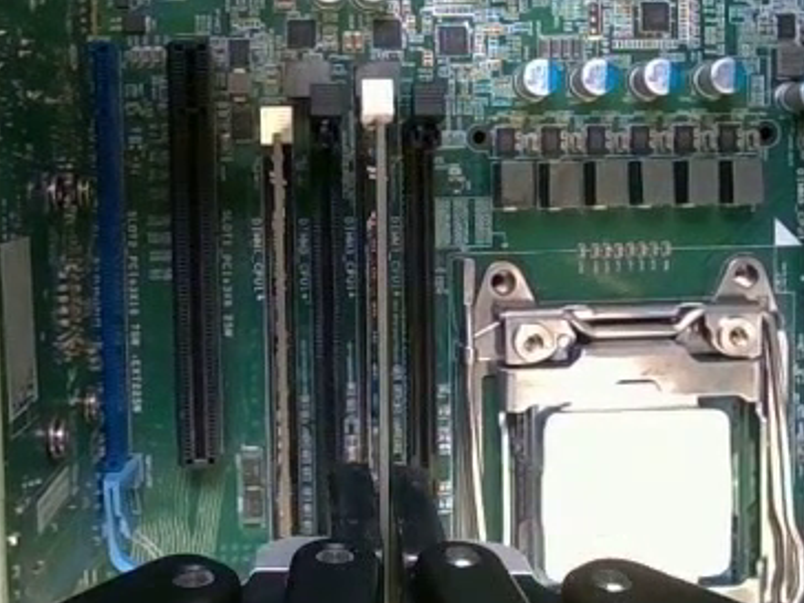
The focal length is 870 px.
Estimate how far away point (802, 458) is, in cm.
19.8
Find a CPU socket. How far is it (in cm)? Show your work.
Location: (628, 438)
Edge pixels: (468, 446), (788, 437)
Apparent size = sqrt((788 - 468)**2 + (446 - 437)**2) = 320 px
Actual size ~ 7.3 cm
Depth = focal length * actual size / apparent size = 870 * 7.3 / 320 = 19.8 cm
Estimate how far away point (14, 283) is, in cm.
12.8
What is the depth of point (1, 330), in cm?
12.2
